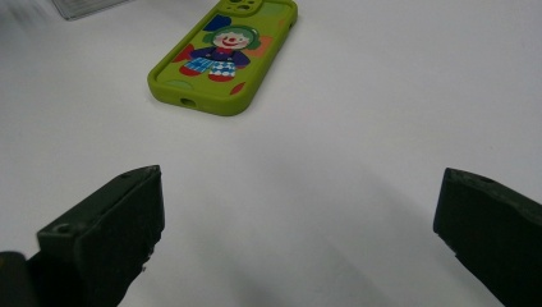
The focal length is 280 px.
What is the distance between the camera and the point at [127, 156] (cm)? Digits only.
16.9
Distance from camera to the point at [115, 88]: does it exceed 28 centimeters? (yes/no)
No.
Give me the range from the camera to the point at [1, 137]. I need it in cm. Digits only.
18.3
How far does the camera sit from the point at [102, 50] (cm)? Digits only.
24.3
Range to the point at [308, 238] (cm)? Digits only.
13.5
